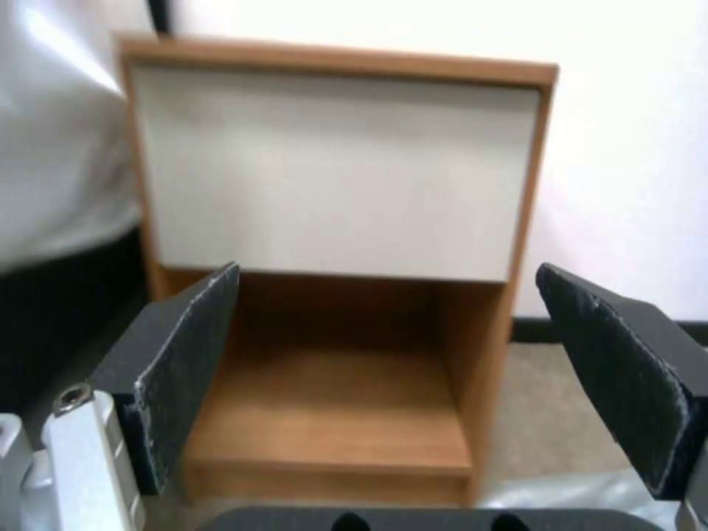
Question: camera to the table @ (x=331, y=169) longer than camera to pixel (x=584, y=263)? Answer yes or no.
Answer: no

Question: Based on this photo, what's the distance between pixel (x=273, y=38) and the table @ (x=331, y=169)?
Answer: 36.5 cm

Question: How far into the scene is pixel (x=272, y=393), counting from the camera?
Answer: 54.1 cm

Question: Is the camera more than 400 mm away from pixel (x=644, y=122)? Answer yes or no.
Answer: yes

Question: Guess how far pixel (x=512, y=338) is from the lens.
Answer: 79.7 cm

